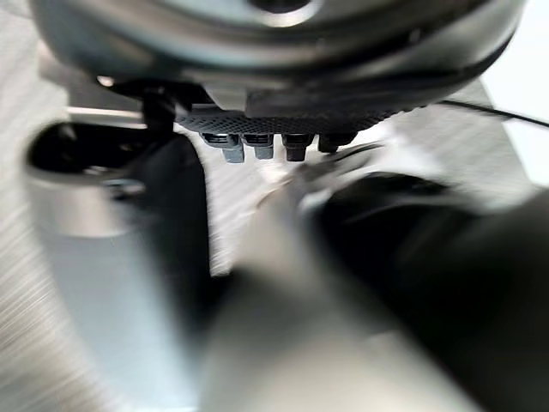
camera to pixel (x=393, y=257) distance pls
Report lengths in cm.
Close to 8.2 cm.
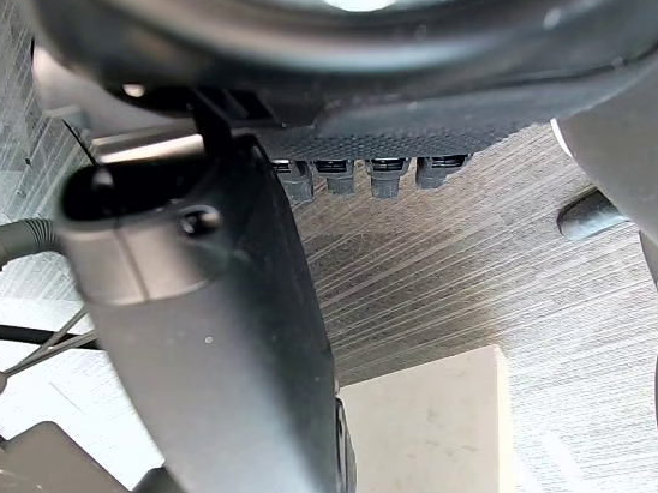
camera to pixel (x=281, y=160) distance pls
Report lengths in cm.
Close to 9.0 cm.
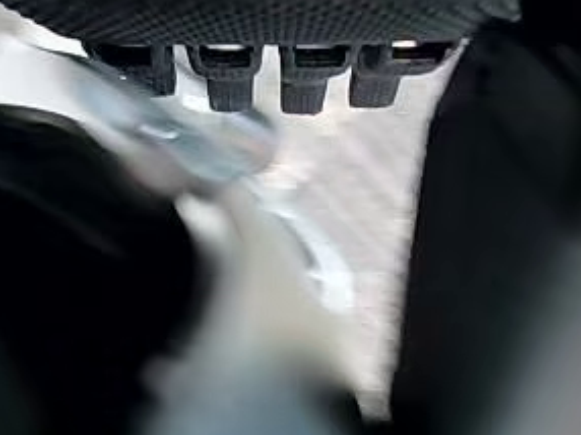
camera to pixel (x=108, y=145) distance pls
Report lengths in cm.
Close to 13.2 cm.
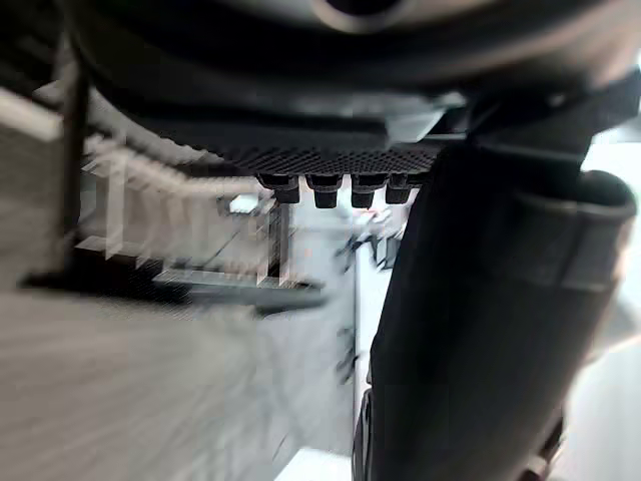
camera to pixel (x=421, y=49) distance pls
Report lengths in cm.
Close to 3.9 cm.
